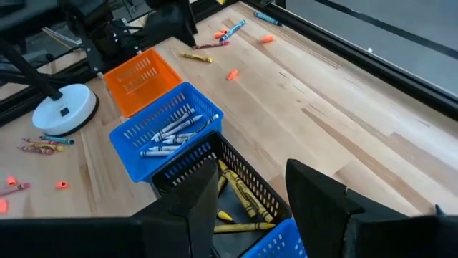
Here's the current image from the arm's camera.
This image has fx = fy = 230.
1. Should the gripper move right or left so that it ends up farther from the blue basket at [131, 136]?
Right
2. To place the black basket at [212, 147] at the blue basket at [131, 136], which direction across the image would it travel, left or right?
Left
3. Does a 0.64 m forward stroke of the gripper carry the fingertips past the blue basket at [131, 136]?
Yes
